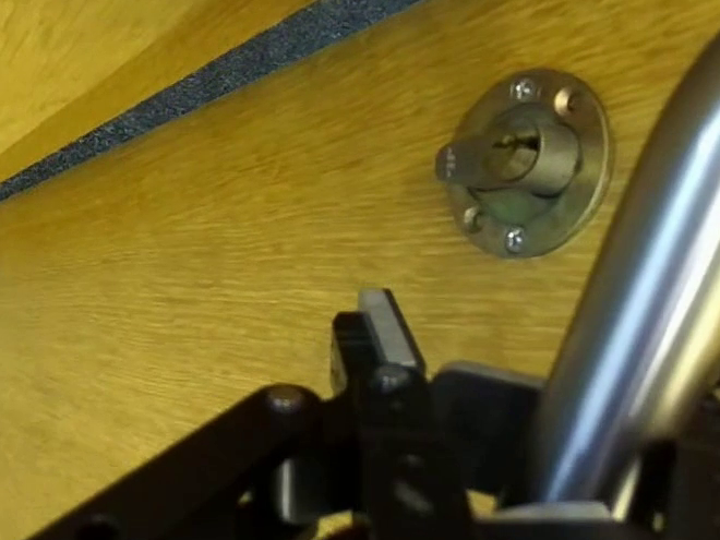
Q1. Checking: how far is pixel (175,225) from my camera right now (centimetres)? A rough figure will do. Format: JSON
A1. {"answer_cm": 38}

Q2. Is pixel (409,150) further back in the scene than pixel (124,34)? Format: JSON
A2. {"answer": true}

Q3. Can you tell if pixel (433,76) is closer to the camera than pixel (74,119)? Format: JSON
A3. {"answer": true}

Q4. What is the Euclidean distance between pixel (352,103) and pixel (175,225) (centimetres)? A rough figure will do. Format: JSON
A4. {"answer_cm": 14}

Q5. the camera and pixel (352,103) less than 62 cm apart? Format: JSON
A5. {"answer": true}

